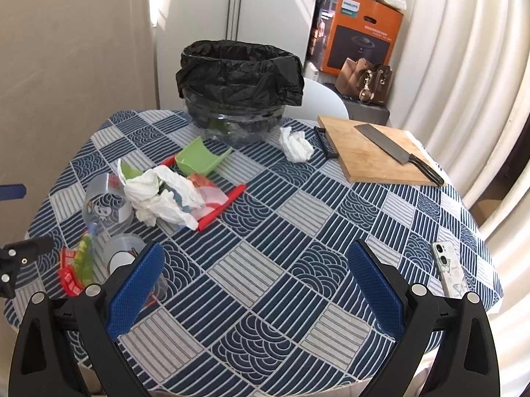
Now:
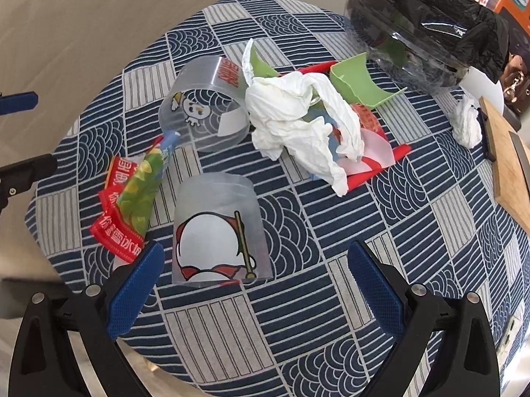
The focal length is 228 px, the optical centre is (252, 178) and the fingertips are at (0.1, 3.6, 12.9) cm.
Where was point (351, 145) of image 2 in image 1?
[189, 199]
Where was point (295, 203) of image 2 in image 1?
[174, 246]
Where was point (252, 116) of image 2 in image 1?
[132, 202]
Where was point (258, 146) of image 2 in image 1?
[141, 219]
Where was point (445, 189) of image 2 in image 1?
[287, 197]
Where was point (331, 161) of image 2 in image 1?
[179, 211]
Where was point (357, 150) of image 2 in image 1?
[196, 201]
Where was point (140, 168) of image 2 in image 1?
[79, 248]
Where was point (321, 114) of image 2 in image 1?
[166, 188]
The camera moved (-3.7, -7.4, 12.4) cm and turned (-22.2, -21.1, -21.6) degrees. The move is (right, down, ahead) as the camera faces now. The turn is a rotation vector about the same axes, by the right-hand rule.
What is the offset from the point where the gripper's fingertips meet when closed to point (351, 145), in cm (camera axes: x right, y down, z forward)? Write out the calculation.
In image 1: (189, 199)
Lens distortion: too large to triangulate
Depth by eye ≈ 17.1 cm
Right of the camera ≈ 7.9 cm
Down from the camera ≈ -2.6 cm
From the fingertips = (right, down, depth) - fingertips = (7.9, -2.6, 17.1) - (0.1, 3.6, 12.9) = (7.8, -6.2, 4.2) cm
Is that point where the fingertips would close? no
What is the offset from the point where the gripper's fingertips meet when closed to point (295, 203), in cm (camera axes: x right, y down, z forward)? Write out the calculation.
In image 1: (174, 246)
Lens distortion: small
With the camera's turn undone = (174, 246) rotated by (22.2, 21.1, 21.6) degrees = (259, 140)
Shift in y = 140 - 203 = -63 px
Pixels from centre = 140 - 178 = -38 px
Depth = (focal length × move down - pixels from centre × move ahead) / shift = (228 × (-7.4) - (-38) × 12.4) / (-63) = (-1687.2 - (-471.2)) / (-63) = -1216 / (-63) = 19.3 cm
Right of the camera = (x - centre x) × depth / focal length = (295 - 252) × 19.3 / 228 = 3.6 cm
Down from the camera = (y - centre y) × depth / focal length = (203 - 178) × 19.3 / 228 = 2.1 cm
From the fingertips = (right, down, depth) - fingertips = (3.6, 2.1, 19.3) - (0.1, 3.6, 12.9) = (3.5, -1.5, 6.4) cm
Is that point where the fingertips would close? no
